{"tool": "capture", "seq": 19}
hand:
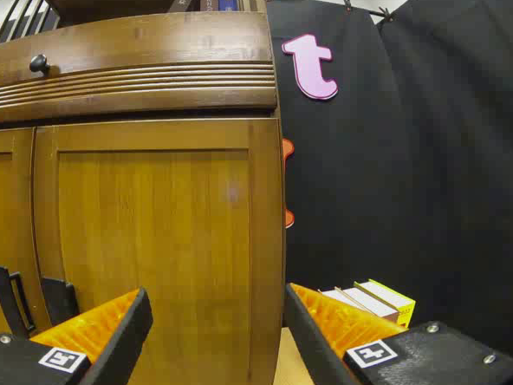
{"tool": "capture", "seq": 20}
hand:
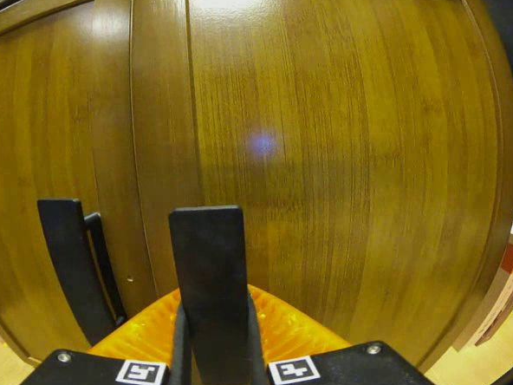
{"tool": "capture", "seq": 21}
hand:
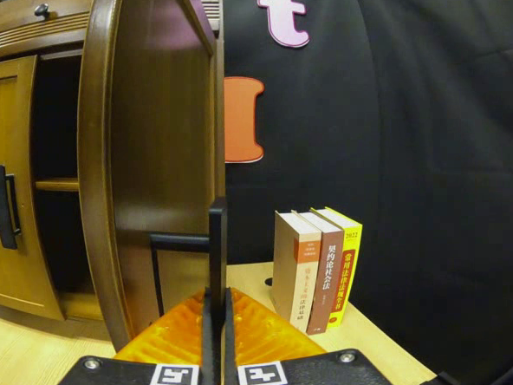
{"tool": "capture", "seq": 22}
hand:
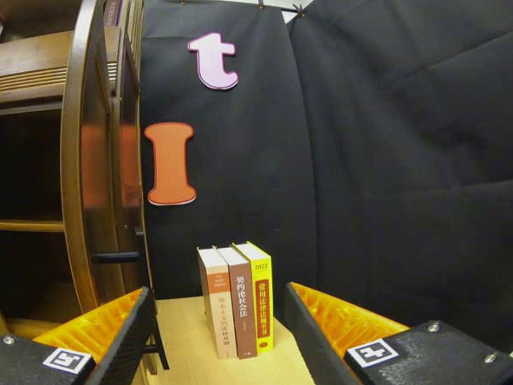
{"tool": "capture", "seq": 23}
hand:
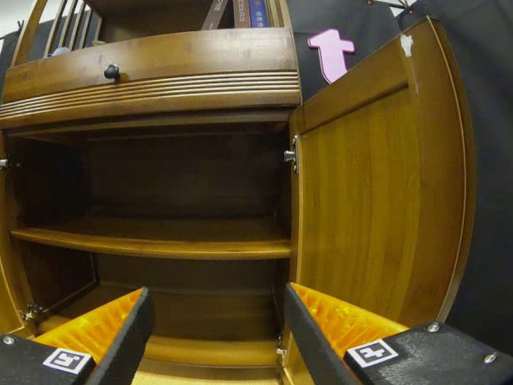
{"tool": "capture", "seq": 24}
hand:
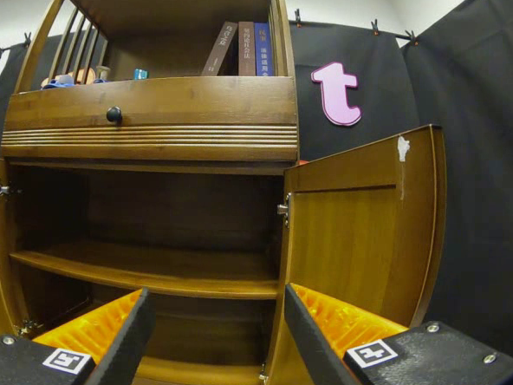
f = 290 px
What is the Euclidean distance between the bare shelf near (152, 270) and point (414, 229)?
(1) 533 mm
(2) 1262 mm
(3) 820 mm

1

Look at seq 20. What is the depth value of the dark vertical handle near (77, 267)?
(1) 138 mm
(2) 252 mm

1

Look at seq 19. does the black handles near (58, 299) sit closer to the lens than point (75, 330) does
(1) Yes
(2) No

2

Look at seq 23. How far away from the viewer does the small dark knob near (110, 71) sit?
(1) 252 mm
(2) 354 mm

2

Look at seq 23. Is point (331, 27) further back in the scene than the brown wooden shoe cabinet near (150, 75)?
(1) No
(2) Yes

2

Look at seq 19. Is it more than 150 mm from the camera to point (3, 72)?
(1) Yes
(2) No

1

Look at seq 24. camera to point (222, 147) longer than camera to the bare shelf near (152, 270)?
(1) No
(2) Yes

1

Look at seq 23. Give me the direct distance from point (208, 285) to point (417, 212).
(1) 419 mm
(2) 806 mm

2

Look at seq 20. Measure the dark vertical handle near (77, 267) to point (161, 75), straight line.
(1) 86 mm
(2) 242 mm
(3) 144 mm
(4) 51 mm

3

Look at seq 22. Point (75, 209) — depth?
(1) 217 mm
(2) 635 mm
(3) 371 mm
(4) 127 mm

4

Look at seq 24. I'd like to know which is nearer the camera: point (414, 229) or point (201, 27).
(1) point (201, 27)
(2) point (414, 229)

2

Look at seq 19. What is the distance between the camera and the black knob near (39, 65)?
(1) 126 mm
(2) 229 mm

2

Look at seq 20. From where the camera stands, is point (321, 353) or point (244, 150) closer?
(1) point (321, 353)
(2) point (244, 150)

1

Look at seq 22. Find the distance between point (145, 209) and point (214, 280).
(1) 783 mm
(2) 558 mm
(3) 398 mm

2

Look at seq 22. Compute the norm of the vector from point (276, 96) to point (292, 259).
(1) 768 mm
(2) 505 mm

1

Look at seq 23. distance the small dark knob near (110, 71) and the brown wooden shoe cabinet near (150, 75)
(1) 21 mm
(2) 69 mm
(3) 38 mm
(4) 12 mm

2

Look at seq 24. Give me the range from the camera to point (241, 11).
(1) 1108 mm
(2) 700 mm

2

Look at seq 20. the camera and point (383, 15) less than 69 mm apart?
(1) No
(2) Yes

1

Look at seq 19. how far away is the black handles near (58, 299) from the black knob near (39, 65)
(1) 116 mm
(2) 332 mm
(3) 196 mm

2

